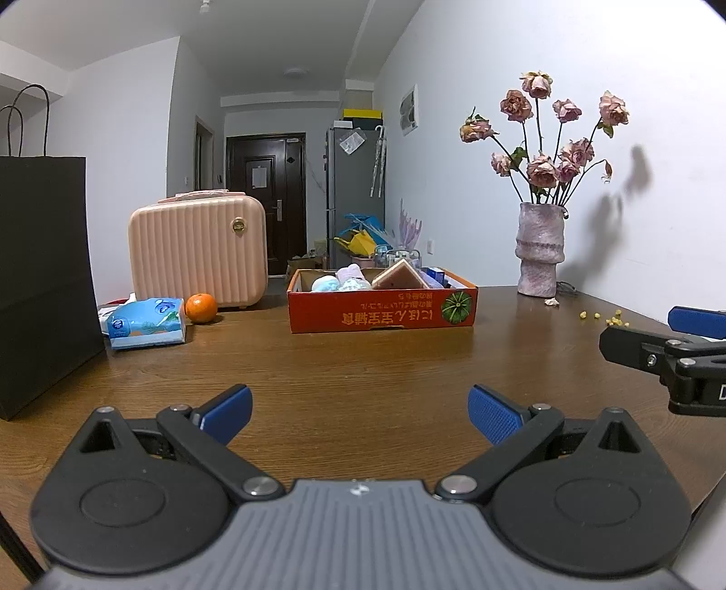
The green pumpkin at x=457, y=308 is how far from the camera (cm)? The range from the camera to the green pumpkin at x=457, y=308 is 57.2cm.
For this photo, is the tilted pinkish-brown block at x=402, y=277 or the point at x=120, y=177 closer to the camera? Between the point at x=120, y=177 and the tilted pinkish-brown block at x=402, y=277, the nearer to the camera turns out to be the tilted pinkish-brown block at x=402, y=277.
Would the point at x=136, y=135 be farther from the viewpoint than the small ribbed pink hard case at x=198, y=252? Yes.
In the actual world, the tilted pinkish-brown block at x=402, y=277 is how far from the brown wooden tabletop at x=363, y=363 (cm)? Measured point to point, the tilted pinkish-brown block at x=402, y=277 and the brown wooden tabletop at x=363, y=363 are 17.1cm apart.
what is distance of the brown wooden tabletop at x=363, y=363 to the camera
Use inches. Measured from the camera, the brown wooden tabletop at x=363, y=363 is 17.6in away.
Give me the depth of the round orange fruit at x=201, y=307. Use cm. The round orange fruit at x=201, y=307 sits 58.5cm from the camera.
